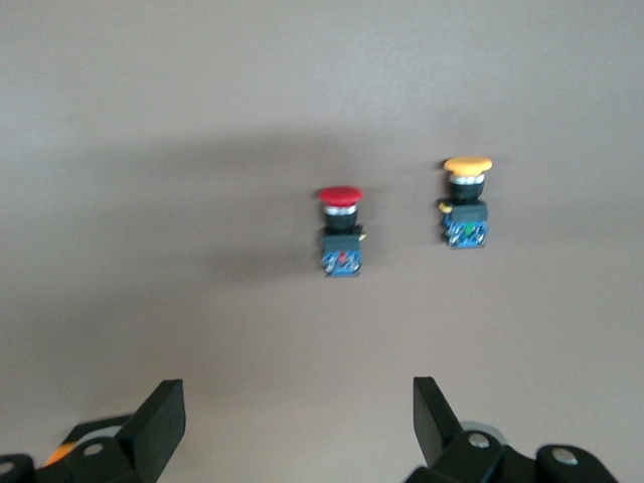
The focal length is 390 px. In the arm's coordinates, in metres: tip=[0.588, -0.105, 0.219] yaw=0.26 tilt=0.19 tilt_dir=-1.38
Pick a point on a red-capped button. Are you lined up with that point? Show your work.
Red-capped button: pixel (340, 196)
Spot straight below the gripper: (313, 237)
Gap right in the picture ≈ 0.026 m
Gap up in the picture ≈ 0.043 m
Picture right, in the arm's axes = (cos(yaw), sin(yaw)) = (cos(0.26), sin(0.26)) = (0.966, 0.257)
Picture up, in the arm's axes = (-sin(yaw), cos(yaw)) = (-0.257, 0.966)
Move = gap right × picture right + gap up × picture up = 0.026 × (0.966, 0.257) + 0.043 × (-0.257, 0.966) = (0.014, 0.048) m
Target = tip + move = (0.588, -0.105) + (0.014, 0.048) = (0.602, -0.057) m
Distance to move = √(0.014² + 0.048²) = 0.050 m
Lined up (within 0.02 m)? 0.050 ≥ 0.02, so no
